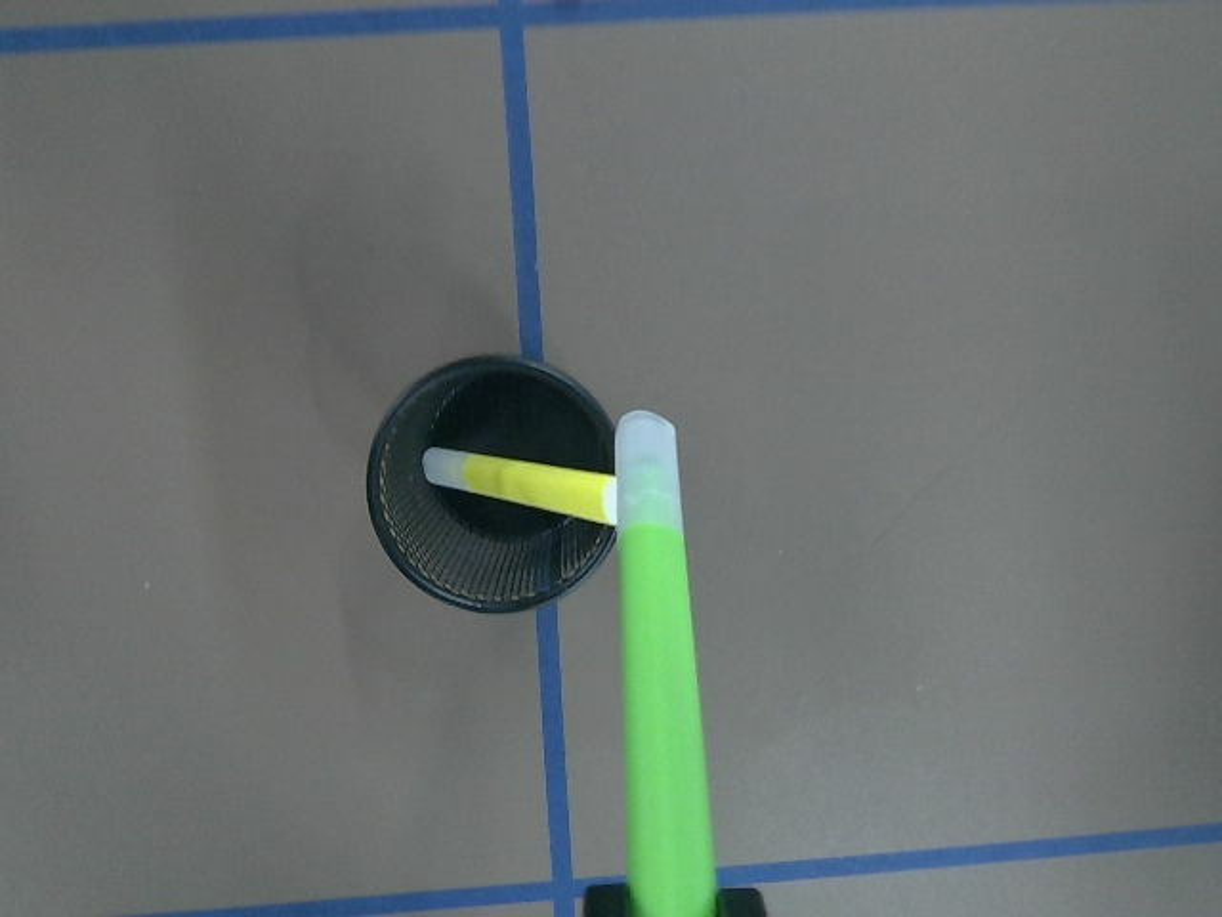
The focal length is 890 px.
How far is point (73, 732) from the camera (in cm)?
41.3
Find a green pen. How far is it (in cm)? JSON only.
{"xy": [673, 864], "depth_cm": 15.2}
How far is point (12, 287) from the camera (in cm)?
38.4
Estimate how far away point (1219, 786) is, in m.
0.444
